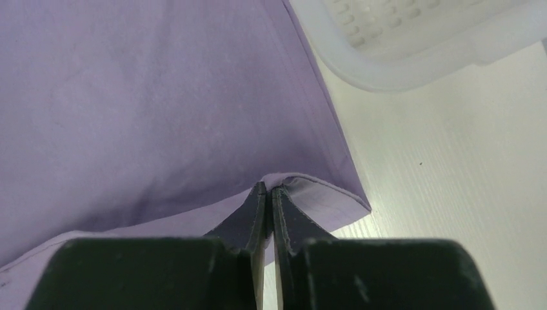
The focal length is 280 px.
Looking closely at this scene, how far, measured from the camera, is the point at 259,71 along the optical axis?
23.4 centimetres

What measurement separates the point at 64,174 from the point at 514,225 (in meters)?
0.39

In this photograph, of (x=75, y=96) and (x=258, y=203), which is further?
(x=75, y=96)

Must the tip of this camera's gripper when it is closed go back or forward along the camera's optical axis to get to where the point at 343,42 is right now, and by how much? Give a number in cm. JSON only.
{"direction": "back", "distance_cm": 2.4}

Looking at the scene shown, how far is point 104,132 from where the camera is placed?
0.824 feet

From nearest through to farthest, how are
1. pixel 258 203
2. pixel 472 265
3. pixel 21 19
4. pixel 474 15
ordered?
pixel 472 265 → pixel 258 203 → pixel 474 15 → pixel 21 19

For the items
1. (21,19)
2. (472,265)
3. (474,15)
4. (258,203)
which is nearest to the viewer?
(472,265)

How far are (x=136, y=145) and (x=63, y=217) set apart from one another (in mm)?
102

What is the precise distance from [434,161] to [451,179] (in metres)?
0.02

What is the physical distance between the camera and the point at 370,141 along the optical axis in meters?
0.23

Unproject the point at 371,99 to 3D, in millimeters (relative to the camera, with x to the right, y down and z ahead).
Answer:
(82, -47, 228)

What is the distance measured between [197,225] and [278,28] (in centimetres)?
18.1

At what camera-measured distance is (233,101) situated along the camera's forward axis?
23.8cm

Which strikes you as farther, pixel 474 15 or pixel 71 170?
pixel 71 170

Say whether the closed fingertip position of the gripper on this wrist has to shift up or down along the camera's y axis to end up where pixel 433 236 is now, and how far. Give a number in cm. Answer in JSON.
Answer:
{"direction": "down", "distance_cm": 5.0}

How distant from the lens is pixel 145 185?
25.1 cm

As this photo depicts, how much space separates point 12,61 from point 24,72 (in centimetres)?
1.5

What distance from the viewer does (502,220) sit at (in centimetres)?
22.5

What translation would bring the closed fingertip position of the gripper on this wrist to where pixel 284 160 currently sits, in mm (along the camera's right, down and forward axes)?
(12, -13, 88)

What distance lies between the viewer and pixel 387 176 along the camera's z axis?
23.1 cm

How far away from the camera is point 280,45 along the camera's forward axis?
231mm

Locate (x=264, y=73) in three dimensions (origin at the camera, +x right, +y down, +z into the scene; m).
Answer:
(-0.007, -0.069, 0.234)

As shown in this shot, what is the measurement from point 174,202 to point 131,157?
56mm

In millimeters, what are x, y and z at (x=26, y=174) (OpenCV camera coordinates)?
(-233, 17, 261)

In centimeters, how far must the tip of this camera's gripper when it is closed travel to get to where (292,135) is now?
9.4

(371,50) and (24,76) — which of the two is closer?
(371,50)

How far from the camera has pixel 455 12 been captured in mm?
216
